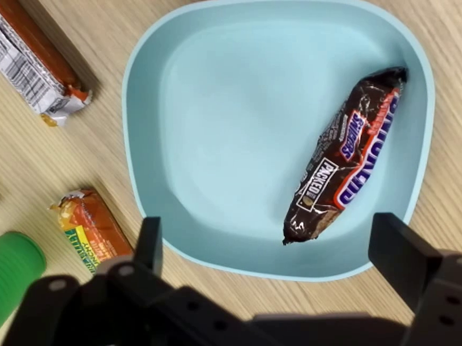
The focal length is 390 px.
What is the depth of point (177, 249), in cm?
29.8
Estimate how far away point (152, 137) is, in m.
0.286
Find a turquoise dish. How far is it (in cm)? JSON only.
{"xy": [233, 116], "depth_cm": 26.9}
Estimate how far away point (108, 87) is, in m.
0.289
